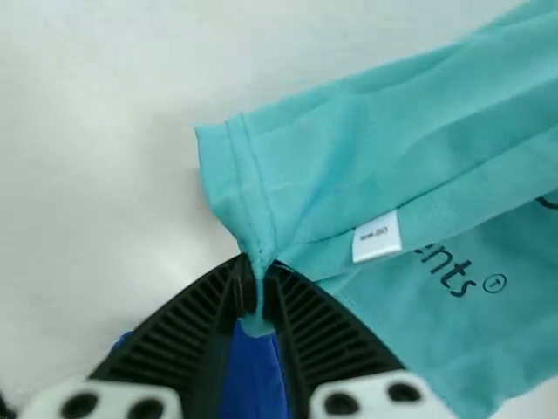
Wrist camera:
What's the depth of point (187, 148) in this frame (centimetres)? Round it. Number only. 20
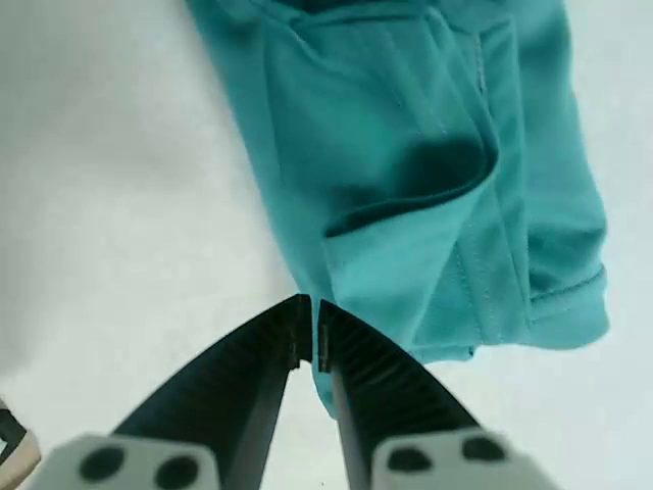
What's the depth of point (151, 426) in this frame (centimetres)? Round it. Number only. 8
